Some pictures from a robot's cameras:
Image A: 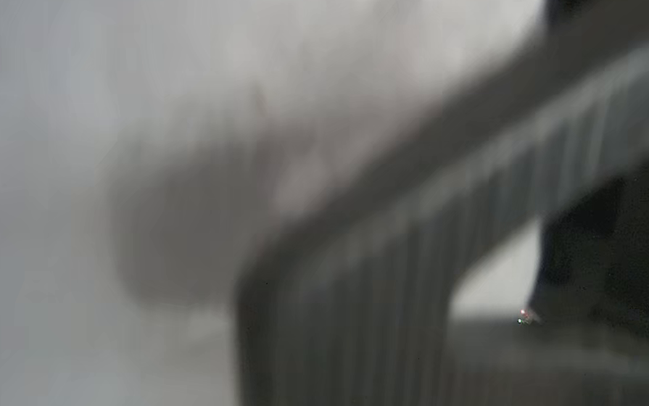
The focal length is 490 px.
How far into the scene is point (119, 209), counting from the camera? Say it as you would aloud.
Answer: Three centimetres.
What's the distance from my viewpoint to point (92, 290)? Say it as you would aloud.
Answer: Three centimetres.
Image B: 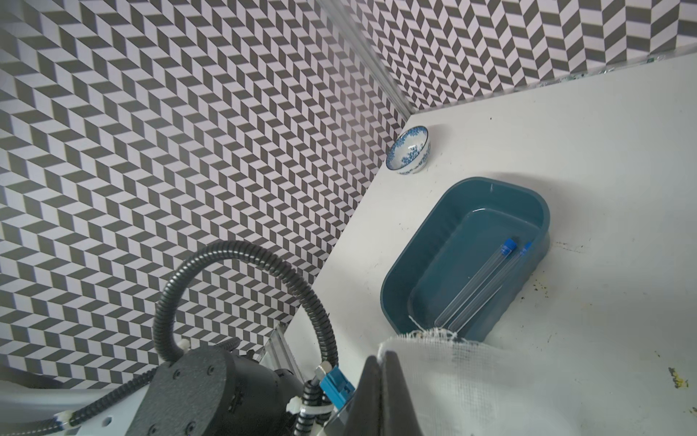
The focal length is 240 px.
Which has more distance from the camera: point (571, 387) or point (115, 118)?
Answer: Point (115, 118).
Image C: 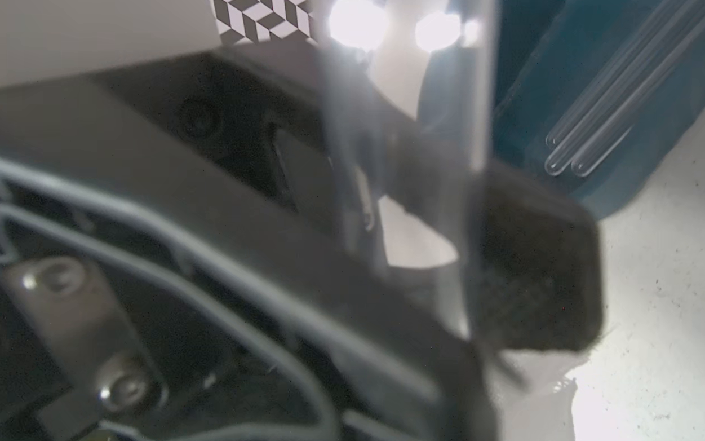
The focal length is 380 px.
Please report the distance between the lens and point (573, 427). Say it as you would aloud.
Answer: Twenty-one centimetres.
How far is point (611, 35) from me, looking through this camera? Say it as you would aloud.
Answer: Twenty-five centimetres.
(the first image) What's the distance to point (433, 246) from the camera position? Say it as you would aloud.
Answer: Four centimetres.
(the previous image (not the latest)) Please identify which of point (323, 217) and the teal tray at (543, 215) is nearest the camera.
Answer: The teal tray at (543, 215).
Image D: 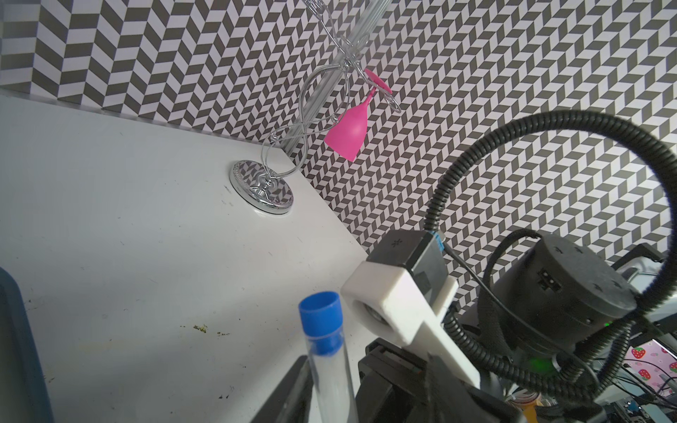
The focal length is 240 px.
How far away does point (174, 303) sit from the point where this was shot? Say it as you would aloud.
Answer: Twenty-nine centimetres.
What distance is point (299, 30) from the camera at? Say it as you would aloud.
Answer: Fifty-seven centimetres.
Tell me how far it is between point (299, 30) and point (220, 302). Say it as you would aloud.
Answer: Sixty centimetres.
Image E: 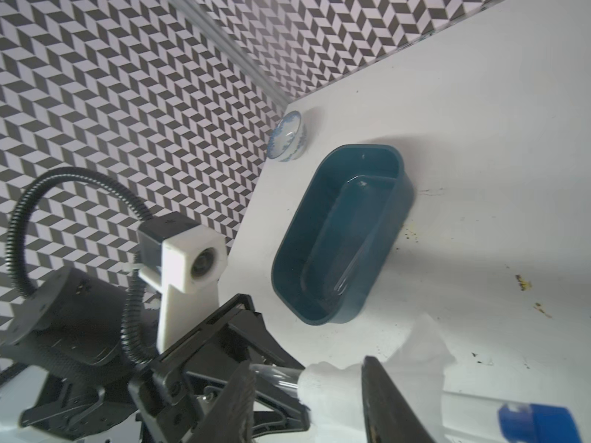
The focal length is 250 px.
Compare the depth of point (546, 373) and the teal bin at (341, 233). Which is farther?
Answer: The teal bin at (341, 233).
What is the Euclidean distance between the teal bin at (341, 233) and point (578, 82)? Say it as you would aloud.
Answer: Thirty centimetres.
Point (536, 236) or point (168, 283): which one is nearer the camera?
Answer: Point (168, 283).
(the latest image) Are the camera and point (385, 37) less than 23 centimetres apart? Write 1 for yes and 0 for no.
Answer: 0
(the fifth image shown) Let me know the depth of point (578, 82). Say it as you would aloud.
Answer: Twenty-seven centimetres.
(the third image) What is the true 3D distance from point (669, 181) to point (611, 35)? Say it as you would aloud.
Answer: Eleven centimetres.
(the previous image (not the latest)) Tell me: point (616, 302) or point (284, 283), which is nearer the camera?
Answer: Point (616, 302).
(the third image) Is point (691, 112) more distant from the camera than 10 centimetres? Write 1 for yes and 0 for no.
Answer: 1
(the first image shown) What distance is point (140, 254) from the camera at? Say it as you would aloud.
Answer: Three centimetres.
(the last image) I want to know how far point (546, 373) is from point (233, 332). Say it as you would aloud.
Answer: Twenty-five centimetres.
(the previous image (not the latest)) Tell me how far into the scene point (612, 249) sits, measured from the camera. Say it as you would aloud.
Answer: Fifty-five centimetres.
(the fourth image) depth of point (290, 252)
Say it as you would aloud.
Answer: Fifty centimetres.
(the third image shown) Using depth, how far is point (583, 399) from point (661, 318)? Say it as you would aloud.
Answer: Six centimetres.
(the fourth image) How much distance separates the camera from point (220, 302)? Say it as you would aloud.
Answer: Thirty-three centimetres.
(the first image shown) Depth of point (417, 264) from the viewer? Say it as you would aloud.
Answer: Four centimetres.
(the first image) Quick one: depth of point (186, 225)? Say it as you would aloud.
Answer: Three centimetres.
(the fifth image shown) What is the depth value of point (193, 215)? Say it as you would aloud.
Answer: Sixty-seven centimetres.
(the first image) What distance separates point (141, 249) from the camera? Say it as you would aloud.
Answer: Three centimetres.
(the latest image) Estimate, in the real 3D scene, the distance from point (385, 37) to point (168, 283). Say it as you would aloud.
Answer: Fifty-eight centimetres.
